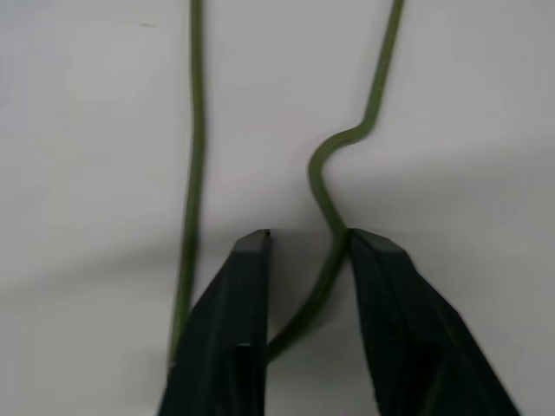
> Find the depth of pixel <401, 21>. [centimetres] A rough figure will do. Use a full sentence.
The depth at pixel <401, 21> is 11 centimeters.
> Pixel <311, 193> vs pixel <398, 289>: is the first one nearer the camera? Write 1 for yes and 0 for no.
0
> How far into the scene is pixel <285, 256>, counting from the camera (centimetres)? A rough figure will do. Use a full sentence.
The estimated depth of pixel <285, 256> from the camera is 10 centimeters.
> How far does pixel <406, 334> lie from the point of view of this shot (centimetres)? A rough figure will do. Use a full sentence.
The depth of pixel <406, 334> is 6 centimeters.
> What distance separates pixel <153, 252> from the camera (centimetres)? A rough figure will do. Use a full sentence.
Along the camera's viewing axis, pixel <153, 252> is 10 centimeters out.
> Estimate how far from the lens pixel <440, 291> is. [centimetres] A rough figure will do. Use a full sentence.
Seen from the camera, pixel <440, 291> lies at a depth of 9 centimeters.
